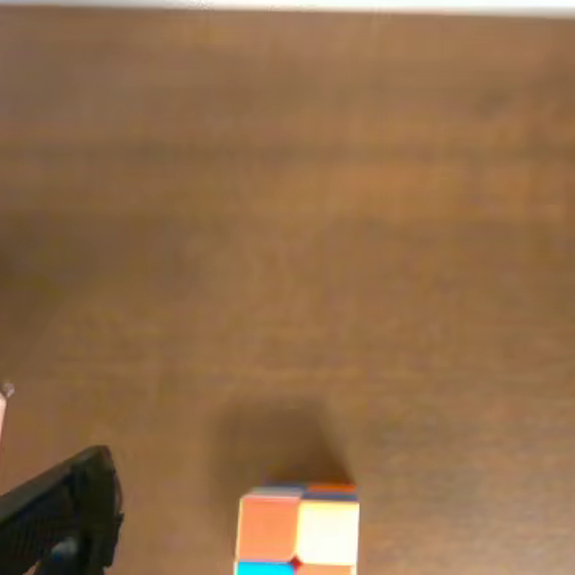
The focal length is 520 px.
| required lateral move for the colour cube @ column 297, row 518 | Left |
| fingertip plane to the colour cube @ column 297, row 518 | 8.3 cm |
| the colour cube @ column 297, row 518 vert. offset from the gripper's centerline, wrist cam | 10.6 cm down |
